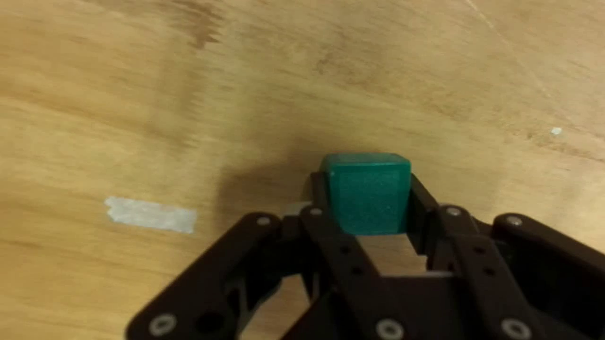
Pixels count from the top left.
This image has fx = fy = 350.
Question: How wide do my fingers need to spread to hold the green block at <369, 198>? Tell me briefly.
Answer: Something like 3.5 cm.

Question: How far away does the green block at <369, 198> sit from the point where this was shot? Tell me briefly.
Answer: The green block at <369, 198> sits about 14.7 cm away.

